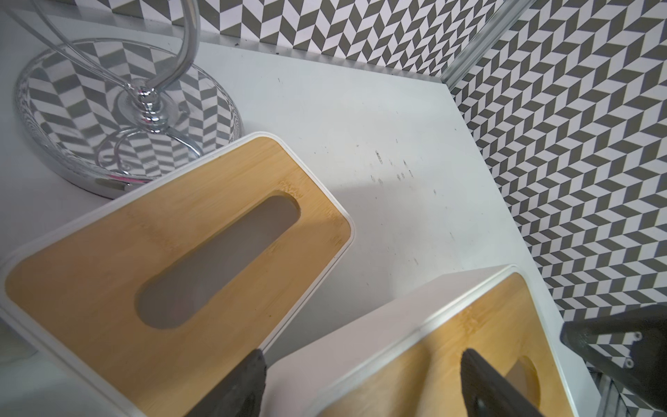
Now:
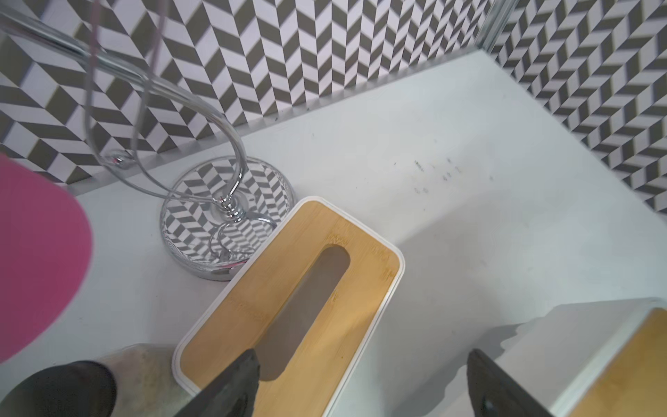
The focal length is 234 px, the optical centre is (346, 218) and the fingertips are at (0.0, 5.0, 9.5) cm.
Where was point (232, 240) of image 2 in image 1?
[135, 154]
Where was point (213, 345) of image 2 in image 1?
[79, 266]
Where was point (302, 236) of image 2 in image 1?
[249, 171]
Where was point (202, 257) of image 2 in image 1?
[84, 156]
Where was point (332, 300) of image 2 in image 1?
[271, 251]
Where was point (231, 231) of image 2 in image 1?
[141, 139]
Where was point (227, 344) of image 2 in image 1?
[107, 269]
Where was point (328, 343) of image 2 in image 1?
[257, 297]
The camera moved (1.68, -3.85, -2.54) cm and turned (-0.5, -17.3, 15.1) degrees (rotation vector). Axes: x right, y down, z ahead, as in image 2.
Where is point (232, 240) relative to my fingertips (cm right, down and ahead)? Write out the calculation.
Match in image 1: (135, 154)
Lens distortion: small, but non-square pixels can throw off triangulation
Depth ~ 25.9 cm
Right of the camera ~ -12.8 cm
Down from the camera ~ 2.4 cm
Offset = (right, down, depth) - fingertips = (-12.8, 2.4, 25.9) - (0.0, 5.0, 9.5) = (-12.8, -2.6, 16.4) cm
Is that point where the fingertips would close? no
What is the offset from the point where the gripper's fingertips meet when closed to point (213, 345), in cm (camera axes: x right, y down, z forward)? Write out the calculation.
Match in image 1: (79, 266)
Lens distortion: small, but non-square pixels can throw off triangulation
Depth ~ 17.2 cm
Right of the camera ~ -9.9 cm
Down from the camera ~ 8.8 cm
Offset = (right, down, depth) - fingertips = (-9.9, 8.8, 17.2) - (0.0, 5.0, 9.5) = (-9.9, 3.8, 7.7) cm
Is that point where the fingertips would close? no
